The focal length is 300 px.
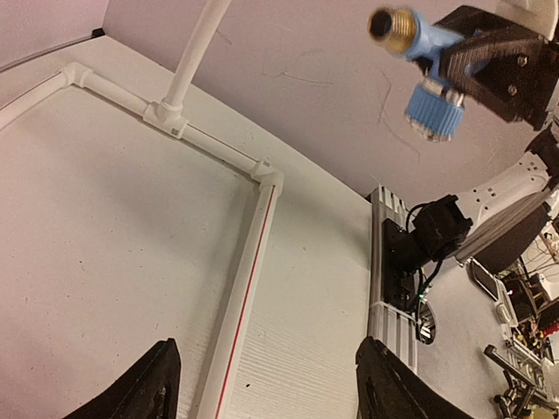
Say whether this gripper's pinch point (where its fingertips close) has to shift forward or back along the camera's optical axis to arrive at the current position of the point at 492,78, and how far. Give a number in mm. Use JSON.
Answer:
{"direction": "forward", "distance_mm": 40}

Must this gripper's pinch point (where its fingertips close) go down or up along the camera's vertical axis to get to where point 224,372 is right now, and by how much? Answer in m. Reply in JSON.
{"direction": "down", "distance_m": 0.103}

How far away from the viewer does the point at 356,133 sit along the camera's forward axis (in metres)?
0.568

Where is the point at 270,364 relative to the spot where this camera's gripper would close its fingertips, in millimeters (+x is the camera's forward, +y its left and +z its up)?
(194, 2, -120)

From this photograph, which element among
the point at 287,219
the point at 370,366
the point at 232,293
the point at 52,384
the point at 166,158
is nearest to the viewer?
the point at 370,366

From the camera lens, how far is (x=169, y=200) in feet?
1.176

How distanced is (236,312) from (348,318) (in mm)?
174

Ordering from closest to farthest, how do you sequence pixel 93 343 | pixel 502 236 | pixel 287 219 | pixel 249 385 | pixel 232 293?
pixel 93 343 → pixel 249 385 → pixel 232 293 → pixel 287 219 → pixel 502 236

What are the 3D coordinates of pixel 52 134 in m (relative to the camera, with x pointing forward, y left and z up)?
(0.316, 0.293, 0.092)

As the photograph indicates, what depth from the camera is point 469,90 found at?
13.5cm

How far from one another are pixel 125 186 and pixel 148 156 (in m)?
0.065

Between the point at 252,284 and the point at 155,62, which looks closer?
the point at 252,284

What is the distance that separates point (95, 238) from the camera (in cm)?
27.5

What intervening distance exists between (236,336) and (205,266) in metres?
0.092

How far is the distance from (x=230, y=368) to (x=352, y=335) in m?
0.193

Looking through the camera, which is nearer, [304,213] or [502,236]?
[304,213]

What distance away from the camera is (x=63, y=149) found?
0.314 meters

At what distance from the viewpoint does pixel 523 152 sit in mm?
485

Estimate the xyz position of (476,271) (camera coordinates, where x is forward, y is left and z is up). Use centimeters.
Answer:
(67.4, -56.4, -18.7)

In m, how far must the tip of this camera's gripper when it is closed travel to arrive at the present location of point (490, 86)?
0.184

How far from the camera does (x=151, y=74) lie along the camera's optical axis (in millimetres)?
508

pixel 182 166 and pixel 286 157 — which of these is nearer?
pixel 182 166

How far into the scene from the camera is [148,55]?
22.06 inches

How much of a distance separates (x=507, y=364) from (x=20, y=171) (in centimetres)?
92.1

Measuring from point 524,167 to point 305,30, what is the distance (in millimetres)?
450

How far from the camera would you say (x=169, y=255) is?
0.312 metres

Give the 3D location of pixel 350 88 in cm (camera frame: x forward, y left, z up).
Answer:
(52.0, -14.8, 21.8)
